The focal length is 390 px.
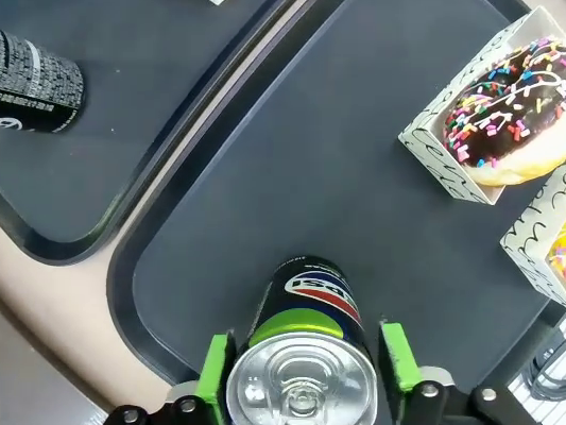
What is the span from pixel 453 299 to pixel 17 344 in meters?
0.33

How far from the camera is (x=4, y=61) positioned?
5.49 inches

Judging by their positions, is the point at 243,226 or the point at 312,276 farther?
the point at 243,226

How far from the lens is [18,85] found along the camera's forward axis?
0.507 feet

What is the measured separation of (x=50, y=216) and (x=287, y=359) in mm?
209

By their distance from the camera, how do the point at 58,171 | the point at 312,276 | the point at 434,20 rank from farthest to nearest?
1. the point at 58,171
2. the point at 434,20
3. the point at 312,276

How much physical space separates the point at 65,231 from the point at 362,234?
197 millimetres

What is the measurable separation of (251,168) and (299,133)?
35 millimetres

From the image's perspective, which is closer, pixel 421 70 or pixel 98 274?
pixel 421 70

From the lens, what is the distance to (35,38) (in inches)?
8.67

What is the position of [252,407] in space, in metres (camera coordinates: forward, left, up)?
(0.112, 0.010, -0.062)

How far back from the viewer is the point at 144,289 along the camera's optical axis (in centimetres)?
23.6

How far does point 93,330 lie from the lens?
244mm

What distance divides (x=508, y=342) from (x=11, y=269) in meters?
0.37

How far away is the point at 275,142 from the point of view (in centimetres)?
22.2

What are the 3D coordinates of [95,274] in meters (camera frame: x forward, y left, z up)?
(0.239, 0.129, -0.041)

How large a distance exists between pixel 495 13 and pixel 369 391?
0.782ft

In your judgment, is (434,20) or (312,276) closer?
(312,276)

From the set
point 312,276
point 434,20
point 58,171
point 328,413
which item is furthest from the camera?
point 58,171

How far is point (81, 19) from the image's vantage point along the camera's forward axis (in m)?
0.22

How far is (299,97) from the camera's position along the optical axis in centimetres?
21.8

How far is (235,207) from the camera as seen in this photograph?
227 mm

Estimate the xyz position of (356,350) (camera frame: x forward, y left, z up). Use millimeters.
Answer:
(110, -22, -42)
